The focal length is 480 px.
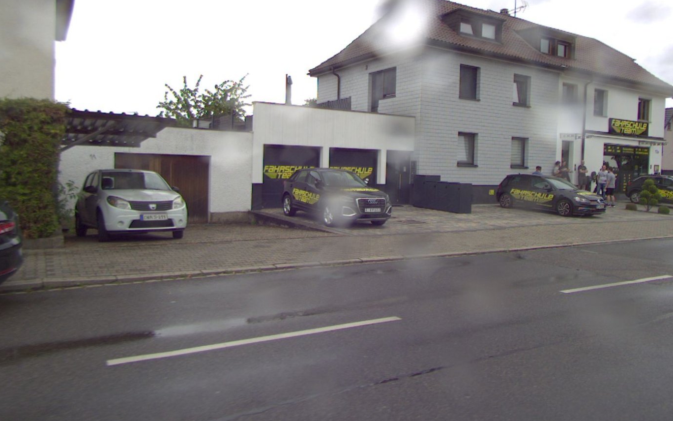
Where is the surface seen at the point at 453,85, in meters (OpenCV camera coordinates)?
(5.00, -5.15, 20.69)

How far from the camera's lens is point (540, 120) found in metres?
24.0

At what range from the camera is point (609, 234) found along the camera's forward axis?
44.9 ft

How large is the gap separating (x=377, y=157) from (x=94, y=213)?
40.0ft

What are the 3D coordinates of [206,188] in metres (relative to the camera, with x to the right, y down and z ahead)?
(-4.34, -0.73, 16.03)

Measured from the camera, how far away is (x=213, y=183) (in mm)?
15974

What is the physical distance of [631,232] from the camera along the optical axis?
559 inches

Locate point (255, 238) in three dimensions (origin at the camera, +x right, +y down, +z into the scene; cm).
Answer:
(-164, 54, 980)

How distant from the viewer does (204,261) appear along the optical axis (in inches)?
306

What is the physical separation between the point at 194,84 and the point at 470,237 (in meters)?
23.7

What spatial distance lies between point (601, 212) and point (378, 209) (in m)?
10.5

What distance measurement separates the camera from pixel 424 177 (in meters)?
19.4

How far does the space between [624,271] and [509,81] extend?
52.2 ft

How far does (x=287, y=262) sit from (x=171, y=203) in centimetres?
298

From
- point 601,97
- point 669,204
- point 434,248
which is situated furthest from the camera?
point 601,97

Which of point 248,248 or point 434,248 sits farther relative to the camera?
point 434,248

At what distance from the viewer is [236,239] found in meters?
9.59

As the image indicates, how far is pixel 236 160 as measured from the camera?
644 inches

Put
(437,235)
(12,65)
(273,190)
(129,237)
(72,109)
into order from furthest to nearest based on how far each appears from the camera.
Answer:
1. (273,190)
2. (12,65)
3. (437,235)
4. (129,237)
5. (72,109)

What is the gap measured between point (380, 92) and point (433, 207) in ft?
22.7

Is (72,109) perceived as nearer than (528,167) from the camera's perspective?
Yes

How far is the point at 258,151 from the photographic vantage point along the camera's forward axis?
16647 millimetres

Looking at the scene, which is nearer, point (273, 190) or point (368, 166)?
point (273, 190)
